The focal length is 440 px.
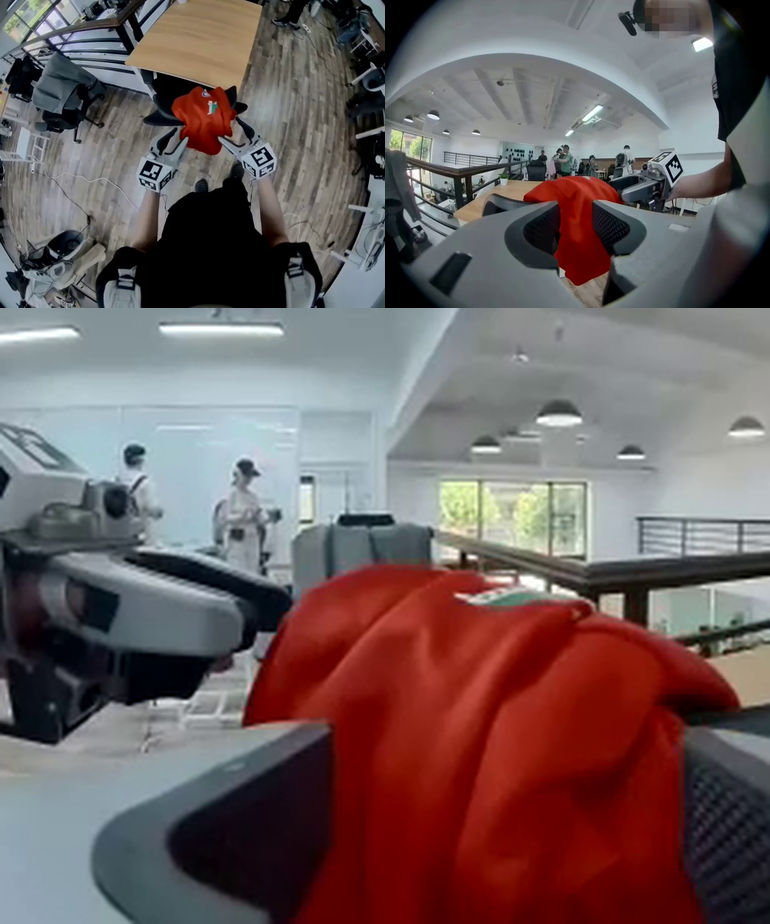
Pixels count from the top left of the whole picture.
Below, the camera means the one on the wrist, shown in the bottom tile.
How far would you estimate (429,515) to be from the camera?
6457 mm

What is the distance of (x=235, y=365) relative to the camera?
17.138 ft

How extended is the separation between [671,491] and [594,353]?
260.0 centimetres

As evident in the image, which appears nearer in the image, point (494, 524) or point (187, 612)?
point (187, 612)

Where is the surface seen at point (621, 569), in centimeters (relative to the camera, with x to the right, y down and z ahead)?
(61.4, -10.8, 105.9)

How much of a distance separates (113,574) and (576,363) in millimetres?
6571

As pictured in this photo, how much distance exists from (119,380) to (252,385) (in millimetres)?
1759

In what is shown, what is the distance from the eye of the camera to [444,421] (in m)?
6.082

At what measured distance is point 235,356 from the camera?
519.3cm

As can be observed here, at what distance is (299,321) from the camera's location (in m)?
5.089

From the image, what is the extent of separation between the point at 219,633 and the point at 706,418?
7870mm

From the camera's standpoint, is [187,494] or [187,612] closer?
[187,612]

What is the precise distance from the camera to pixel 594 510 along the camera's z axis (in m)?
6.281

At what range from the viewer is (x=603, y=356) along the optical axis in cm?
500.5

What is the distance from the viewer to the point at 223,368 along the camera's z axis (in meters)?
5.222

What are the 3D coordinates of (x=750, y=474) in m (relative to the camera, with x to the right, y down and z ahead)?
(5.481, -1.981, 5.017)

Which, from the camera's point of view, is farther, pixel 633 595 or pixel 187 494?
pixel 187 494
